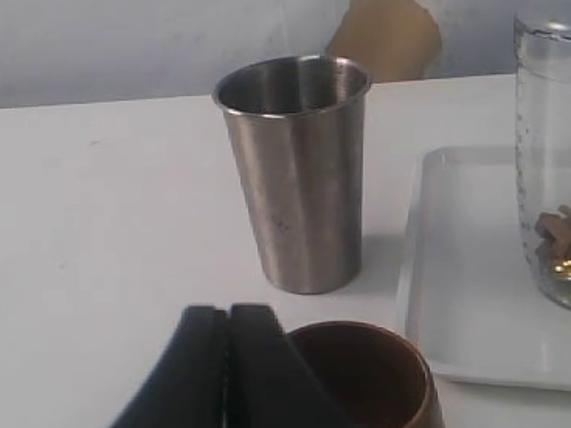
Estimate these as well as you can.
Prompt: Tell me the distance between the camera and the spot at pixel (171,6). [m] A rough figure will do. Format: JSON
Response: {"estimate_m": 0.74}

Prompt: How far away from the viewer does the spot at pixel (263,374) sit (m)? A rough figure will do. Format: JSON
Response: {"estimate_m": 0.09}

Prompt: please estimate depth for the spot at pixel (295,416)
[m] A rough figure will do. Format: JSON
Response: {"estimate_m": 0.09}

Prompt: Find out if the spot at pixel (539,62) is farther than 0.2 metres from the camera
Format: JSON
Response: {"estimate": true}

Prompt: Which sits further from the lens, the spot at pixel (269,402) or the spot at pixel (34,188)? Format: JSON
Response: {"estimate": "spot at pixel (34,188)"}

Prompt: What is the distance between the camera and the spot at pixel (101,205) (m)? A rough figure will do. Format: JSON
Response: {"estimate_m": 0.55}

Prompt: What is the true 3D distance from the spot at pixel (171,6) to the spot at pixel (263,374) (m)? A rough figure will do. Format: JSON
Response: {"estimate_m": 0.70}

